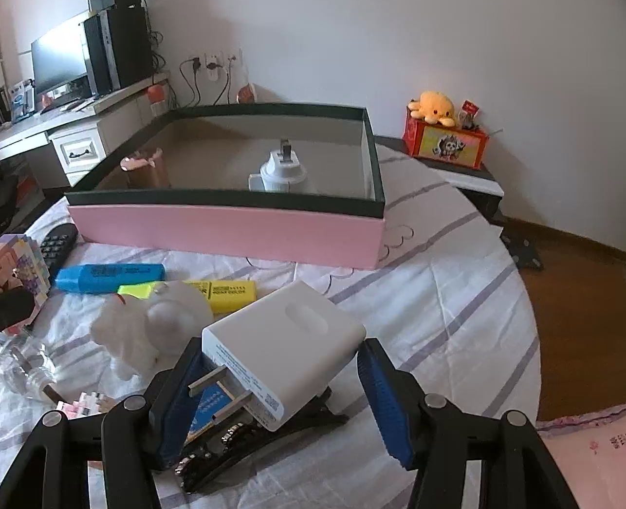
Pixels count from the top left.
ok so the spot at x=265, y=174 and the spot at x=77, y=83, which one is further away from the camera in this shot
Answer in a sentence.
Depth comparison of the spot at x=265, y=174 and the spot at x=77, y=83: the farther is the spot at x=77, y=83.
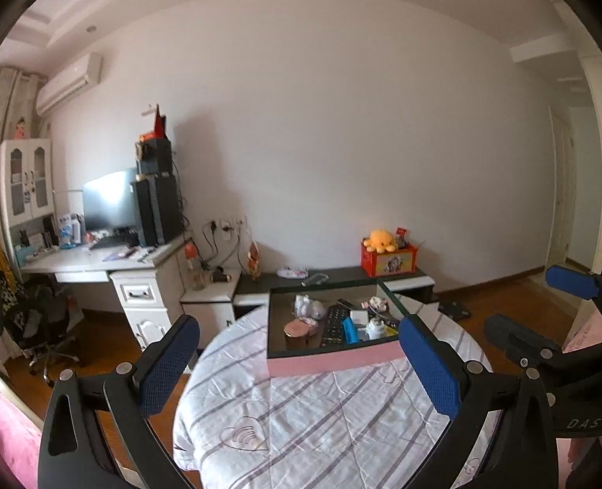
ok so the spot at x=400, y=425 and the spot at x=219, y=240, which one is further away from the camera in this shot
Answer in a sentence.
Depth comparison of the spot at x=400, y=425 and the spot at x=219, y=240: the farther is the spot at x=219, y=240.
